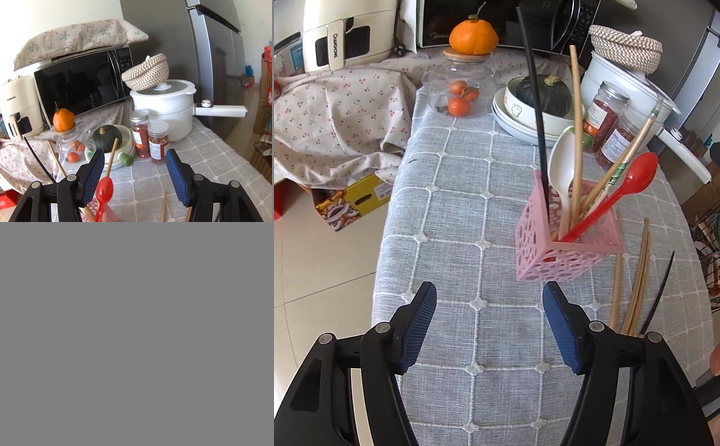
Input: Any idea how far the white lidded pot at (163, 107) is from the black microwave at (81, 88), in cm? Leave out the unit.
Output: 35.4
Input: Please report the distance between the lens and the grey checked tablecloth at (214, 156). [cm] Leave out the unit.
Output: 32.5
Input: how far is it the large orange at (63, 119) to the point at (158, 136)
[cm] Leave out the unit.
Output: 29.5
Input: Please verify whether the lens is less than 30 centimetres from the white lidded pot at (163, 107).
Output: nope
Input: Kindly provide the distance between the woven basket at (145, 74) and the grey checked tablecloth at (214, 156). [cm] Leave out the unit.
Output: 33.7
